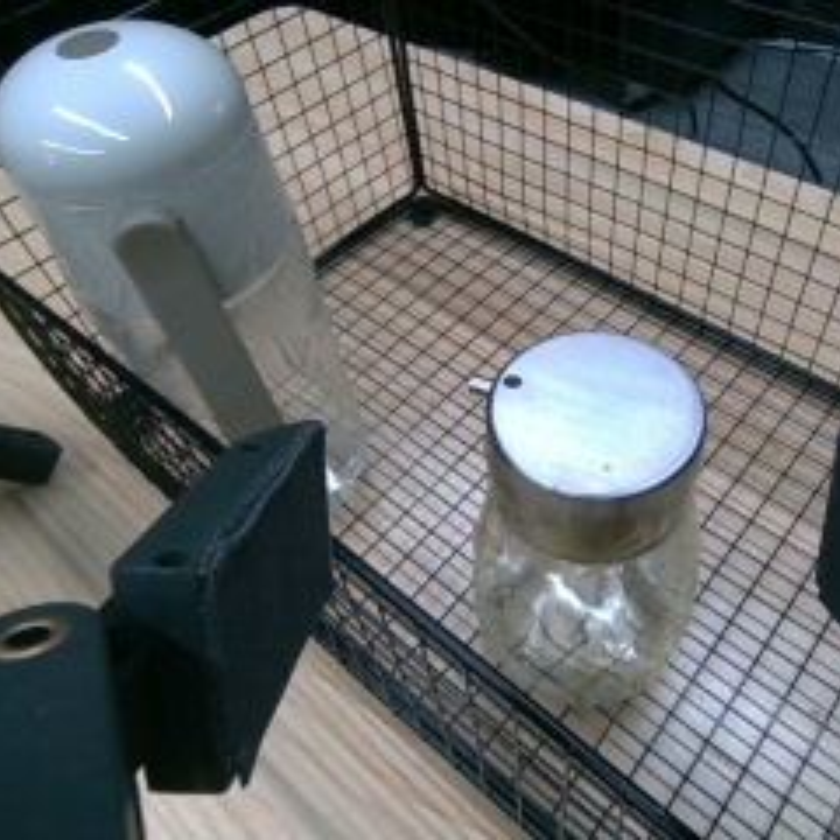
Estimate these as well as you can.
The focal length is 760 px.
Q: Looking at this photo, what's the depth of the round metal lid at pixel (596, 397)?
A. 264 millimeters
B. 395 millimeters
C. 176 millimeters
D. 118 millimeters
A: C
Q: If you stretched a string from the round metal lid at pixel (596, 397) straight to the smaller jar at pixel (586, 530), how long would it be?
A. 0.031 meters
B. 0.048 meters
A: A
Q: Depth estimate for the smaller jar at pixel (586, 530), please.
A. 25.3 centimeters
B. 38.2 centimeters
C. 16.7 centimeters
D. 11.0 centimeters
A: C
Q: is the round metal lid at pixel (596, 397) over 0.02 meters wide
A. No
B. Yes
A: B
